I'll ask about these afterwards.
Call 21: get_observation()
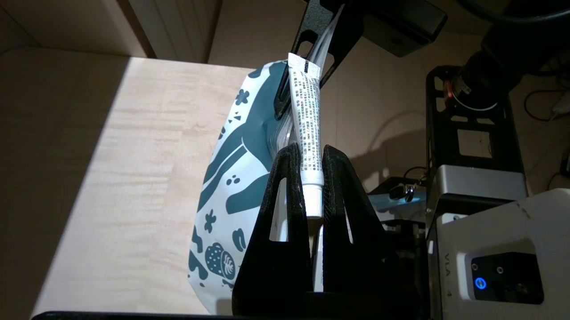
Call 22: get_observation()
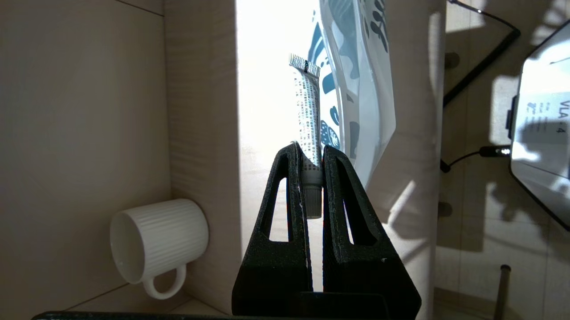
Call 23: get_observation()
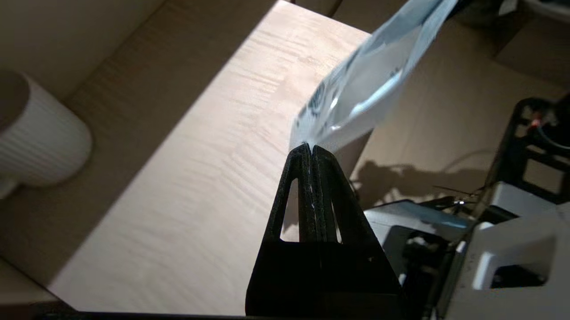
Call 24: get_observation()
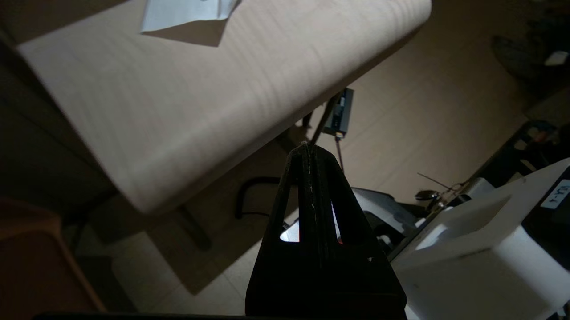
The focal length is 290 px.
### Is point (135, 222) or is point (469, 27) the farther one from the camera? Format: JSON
{"estimate": "point (469, 27)"}

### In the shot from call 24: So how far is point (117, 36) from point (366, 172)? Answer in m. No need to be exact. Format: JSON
{"estimate_m": 0.98}

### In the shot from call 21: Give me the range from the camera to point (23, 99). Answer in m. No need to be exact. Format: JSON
{"estimate_m": 0.31}

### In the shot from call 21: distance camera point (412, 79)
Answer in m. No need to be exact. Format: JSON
{"estimate_m": 1.30}

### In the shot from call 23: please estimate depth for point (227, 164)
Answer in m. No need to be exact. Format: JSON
{"estimate_m": 0.33}

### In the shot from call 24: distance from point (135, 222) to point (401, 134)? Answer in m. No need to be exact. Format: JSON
{"estimate_m": 1.07}

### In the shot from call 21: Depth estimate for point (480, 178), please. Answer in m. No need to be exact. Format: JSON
{"estimate_m": 0.48}

